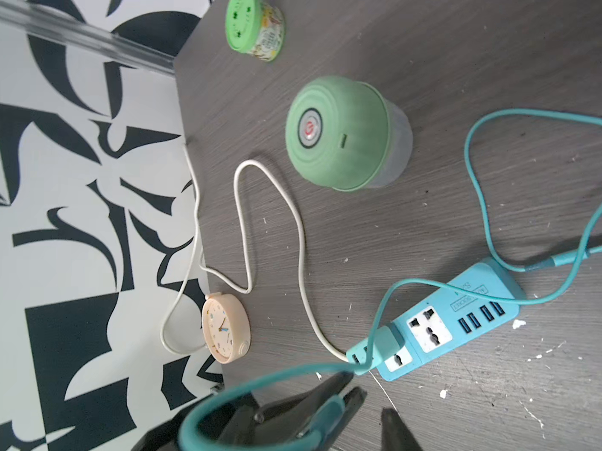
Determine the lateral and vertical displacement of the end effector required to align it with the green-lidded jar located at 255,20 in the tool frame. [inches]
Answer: left 3.8 / up 6.9
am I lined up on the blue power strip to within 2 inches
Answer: No.
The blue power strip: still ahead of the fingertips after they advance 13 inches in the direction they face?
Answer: No.
